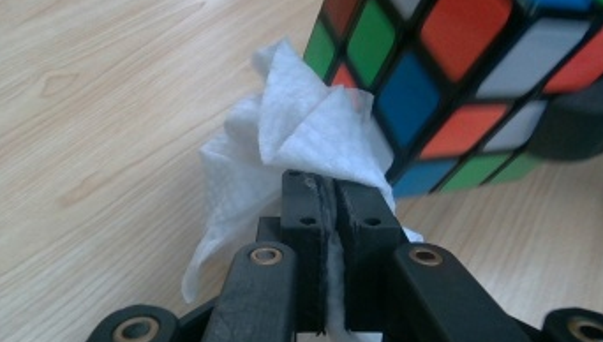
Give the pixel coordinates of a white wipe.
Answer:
(284, 148)

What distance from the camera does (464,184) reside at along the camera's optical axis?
10.8 cm

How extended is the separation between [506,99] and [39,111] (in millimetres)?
194

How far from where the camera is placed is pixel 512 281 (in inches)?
7.08

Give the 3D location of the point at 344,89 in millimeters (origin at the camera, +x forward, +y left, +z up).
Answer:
(100, -11, 21)

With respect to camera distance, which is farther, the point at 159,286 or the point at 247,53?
the point at 247,53

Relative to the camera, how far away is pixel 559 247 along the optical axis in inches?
7.71

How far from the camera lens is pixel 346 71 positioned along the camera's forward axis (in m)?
0.098

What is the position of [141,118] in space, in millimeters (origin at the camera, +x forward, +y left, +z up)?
(187, 79, 26)

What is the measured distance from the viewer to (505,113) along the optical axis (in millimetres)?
81

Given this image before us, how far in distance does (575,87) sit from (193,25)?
0.204 meters

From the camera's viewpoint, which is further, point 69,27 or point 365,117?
point 69,27

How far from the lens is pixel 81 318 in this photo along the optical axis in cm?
13.6

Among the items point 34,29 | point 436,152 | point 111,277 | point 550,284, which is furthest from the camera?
point 34,29

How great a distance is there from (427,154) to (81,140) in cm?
15.8

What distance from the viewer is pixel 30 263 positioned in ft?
0.466

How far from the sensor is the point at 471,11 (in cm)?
6.6

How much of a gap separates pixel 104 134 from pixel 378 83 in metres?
0.140
